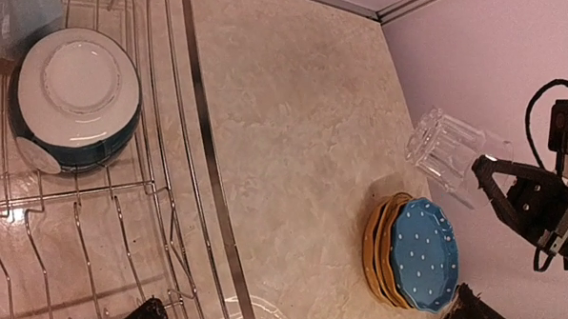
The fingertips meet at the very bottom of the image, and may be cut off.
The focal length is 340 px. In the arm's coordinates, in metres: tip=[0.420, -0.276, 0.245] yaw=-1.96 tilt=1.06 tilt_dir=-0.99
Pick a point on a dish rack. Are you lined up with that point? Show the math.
Dish rack: pixel (104, 240)
Going straight down, the gripper lands at: (118, 277)
Error right in the picture: about -0.016 m
Error up in the picture: about 0.033 m
Picture right, in the arm's axes = (cos(yaw), sin(yaw)) = (cos(-1.96), sin(-1.96)) = (-0.379, -0.925)
Picture up, in the arm's axes = (-sin(yaw), cos(yaw)) = (0.925, -0.379)
Move = error right * picture right + error up * picture up = -0.016 * (-0.379, -0.925) + 0.033 * (0.925, -0.379) = (0.037, 0.002) m
Goal = tip + move = (0.420, -0.276) + (0.037, 0.002) = (0.457, -0.274) m
Distance to move = sqrt(0.037^2 + 0.002^2) = 0.037 m
Lined up (within 0.02 m)? 0.037 >= 0.02, so no
